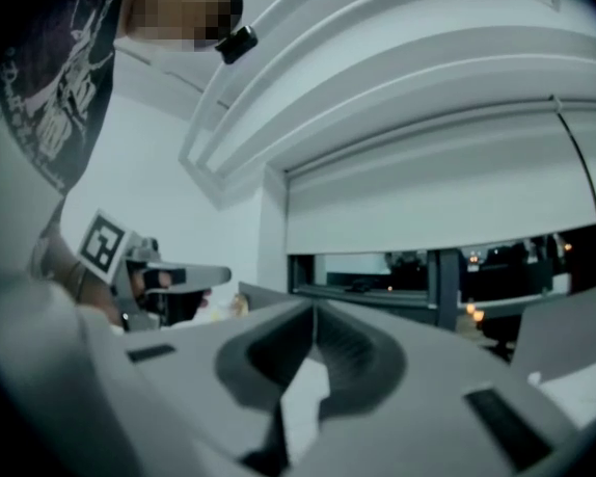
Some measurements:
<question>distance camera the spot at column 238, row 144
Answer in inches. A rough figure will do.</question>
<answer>45 inches</answer>
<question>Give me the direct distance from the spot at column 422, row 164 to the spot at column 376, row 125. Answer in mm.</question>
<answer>299 millimetres</answer>
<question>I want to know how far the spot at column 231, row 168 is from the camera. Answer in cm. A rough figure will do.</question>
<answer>142 centimetres</answer>
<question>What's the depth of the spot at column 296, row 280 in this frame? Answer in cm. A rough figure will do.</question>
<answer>105 centimetres</answer>
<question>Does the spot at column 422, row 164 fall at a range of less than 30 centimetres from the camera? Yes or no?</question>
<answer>no</answer>
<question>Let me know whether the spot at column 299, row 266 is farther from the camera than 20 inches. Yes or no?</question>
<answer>yes</answer>
